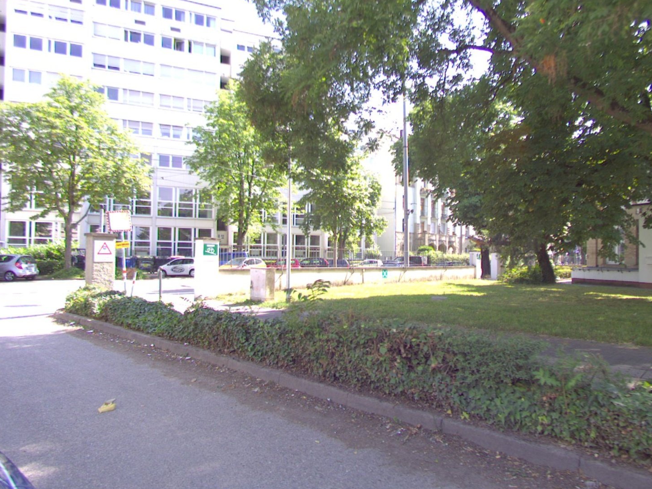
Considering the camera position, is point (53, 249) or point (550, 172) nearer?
point (550, 172)

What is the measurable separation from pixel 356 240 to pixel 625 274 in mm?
33537

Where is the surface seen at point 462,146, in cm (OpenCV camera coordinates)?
(376, -263, 1217)

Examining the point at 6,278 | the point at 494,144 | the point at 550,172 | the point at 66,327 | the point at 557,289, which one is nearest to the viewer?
the point at 66,327

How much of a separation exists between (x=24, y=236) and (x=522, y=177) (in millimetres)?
44721

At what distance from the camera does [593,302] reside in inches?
482

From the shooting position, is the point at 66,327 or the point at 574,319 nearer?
the point at 574,319

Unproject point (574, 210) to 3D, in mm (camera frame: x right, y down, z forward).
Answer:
(5871, -787, 10241)

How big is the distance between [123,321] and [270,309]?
423 cm

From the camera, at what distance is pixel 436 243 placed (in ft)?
227

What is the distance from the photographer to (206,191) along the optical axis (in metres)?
40.4

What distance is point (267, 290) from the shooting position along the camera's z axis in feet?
41.5

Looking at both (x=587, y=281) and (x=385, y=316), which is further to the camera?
(x=587, y=281)

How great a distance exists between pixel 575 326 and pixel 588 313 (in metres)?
2.10

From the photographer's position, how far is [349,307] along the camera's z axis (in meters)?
11.3

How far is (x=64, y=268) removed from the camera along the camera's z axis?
1198 inches

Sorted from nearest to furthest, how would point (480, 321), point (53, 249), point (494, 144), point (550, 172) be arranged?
point (480, 321) < point (550, 172) < point (494, 144) < point (53, 249)

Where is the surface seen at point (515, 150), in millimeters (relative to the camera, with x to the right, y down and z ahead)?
(5062, -2419, 11640)

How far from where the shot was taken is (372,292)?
55.6 feet

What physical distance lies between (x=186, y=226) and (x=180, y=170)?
5369 mm

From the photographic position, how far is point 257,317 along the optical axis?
1026cm

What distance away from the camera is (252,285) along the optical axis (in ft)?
42.8

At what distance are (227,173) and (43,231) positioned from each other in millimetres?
20292
